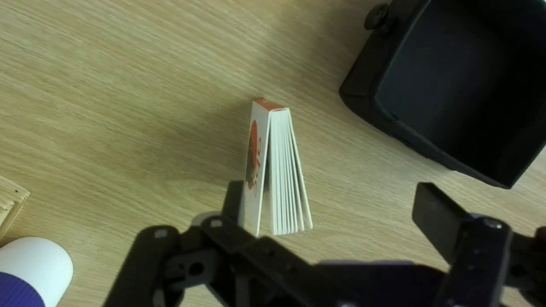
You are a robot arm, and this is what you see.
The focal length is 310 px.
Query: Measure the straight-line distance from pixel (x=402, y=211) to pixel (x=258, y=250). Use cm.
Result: 28.6 centimeters
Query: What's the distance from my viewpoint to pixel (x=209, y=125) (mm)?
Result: 283 millimeters
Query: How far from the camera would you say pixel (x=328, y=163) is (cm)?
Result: 31.0 centimeters
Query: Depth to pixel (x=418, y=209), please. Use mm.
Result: 157 millimeters
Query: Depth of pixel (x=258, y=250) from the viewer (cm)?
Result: 9.2 centimeters
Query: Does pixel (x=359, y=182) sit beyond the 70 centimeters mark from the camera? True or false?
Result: false
